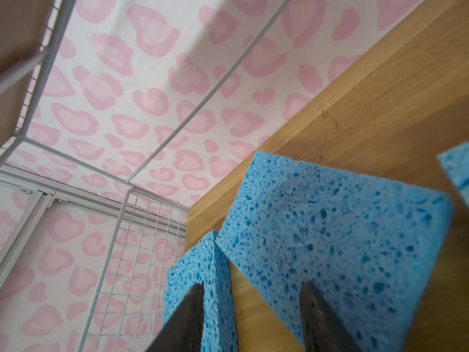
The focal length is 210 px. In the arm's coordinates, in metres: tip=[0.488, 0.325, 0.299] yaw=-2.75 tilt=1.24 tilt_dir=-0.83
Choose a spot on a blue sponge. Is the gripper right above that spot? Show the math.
Blue sponge: at (341, 230)
Going straight down, the gripper lands at: (281, 300)
Error right in the image ~ 0.039 m
Error up in the image ~ 0.023 m
Image right, in the arm's axes = (cos(yaw), sin(yaw)) = (cos(-2.75), sin(-2.75)) = (-0.924, -0.382)
Image up, in the arm's axes = (-sin(yaw), cos(yaw)) = (0.382, -0.924)
Move = error right * image right + error up * image up = 0.039 * (-0.924, -0.382) + 0.023 * (0.382, -0.924) = (-0.027, -0.036) m
Goal = tip + move = (0.488, 0.325) + (-0.027, -0.036) = (0.461, 0.289) m
Distance to move = sqrt((-0.027)**2 + (-0.036)**2) = 0.045 m
Lined up (within 0.02 m)? 0.045 >= 0.02, so no
